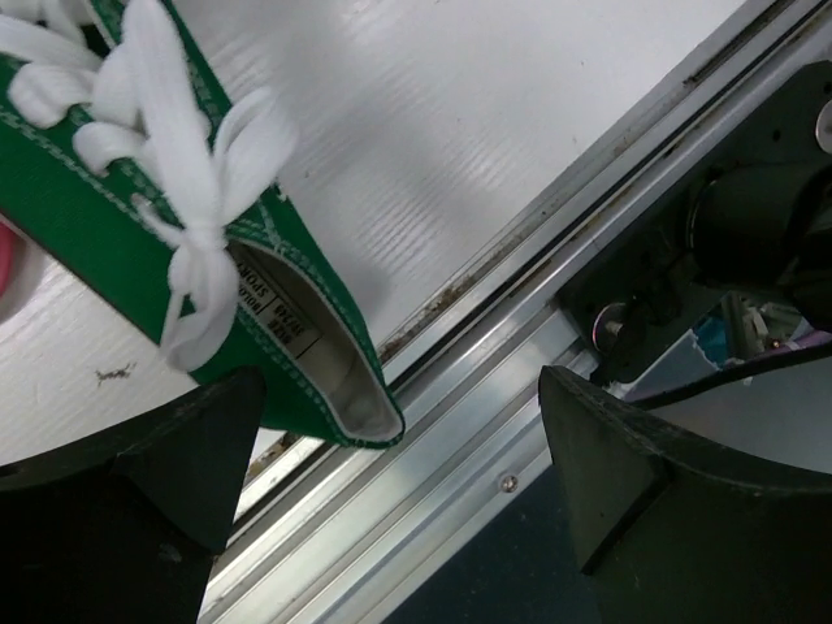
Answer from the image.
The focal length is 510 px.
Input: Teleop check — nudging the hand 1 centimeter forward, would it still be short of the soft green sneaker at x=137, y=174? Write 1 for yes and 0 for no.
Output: 1
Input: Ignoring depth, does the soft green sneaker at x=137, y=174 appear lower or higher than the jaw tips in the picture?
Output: Higher.
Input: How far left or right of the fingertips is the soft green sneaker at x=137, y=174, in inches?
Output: Left: 2.6 inches.
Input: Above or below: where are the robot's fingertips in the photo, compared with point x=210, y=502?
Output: Above.
